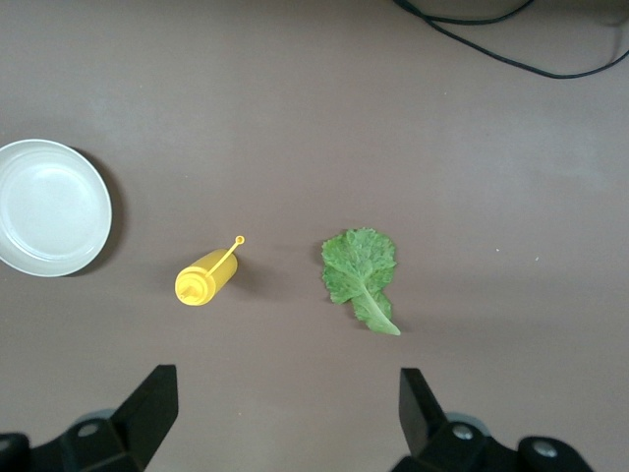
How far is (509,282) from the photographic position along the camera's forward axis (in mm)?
594

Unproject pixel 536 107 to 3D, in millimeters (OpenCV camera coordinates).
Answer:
(323, -192, 556)

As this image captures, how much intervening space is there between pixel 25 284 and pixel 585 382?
91.1 centimetres

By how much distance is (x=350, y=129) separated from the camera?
55.7 cm

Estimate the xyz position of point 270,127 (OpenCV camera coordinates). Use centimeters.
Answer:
(-6.8, -16.1, 55.5)

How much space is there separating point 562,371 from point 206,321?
1.910 ft

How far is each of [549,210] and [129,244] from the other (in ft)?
2.12

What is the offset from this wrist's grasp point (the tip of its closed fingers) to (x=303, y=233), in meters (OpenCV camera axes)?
(-0.010, -0.066, 0.416)

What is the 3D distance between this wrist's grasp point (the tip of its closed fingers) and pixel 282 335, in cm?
45.1

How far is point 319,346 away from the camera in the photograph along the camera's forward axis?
60.6 cm

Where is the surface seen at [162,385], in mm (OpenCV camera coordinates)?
(-55, 53, 136)

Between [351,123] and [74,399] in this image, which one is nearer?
[351,123]

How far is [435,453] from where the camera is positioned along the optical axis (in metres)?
0.10

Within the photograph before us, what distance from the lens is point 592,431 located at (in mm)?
631

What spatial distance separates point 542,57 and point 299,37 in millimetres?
352

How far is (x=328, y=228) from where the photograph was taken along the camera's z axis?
579mm

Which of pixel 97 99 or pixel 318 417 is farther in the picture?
pixel 318 417

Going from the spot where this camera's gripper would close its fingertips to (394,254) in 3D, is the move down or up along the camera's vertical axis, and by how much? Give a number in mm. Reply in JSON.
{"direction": "up", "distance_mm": 35}

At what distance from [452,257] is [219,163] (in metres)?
0.38

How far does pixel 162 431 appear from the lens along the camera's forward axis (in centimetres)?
13.7

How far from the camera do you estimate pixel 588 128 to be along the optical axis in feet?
1.84

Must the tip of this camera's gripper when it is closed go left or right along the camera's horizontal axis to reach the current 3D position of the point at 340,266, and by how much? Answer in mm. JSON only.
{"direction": "right", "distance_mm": 45}

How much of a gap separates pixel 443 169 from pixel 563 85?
0.21 metres

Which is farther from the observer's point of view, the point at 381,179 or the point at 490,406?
the point at 490,406

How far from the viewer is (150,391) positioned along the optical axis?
0.415ft
